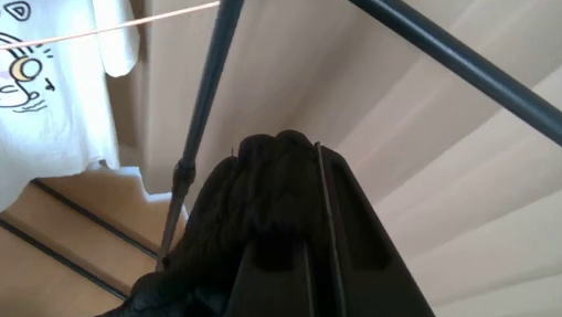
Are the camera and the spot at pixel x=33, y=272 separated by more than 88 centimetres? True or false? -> True.
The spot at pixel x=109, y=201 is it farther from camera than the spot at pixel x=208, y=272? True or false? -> True.
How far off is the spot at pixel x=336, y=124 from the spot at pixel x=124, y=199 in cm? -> ~95.3 centimetres.
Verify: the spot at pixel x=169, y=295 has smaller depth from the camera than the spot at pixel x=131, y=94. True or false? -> True.
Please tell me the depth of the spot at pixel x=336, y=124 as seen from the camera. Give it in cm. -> ~72.5 centimetres.
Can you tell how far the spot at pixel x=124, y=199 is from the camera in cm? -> ~134.3 centimetres.
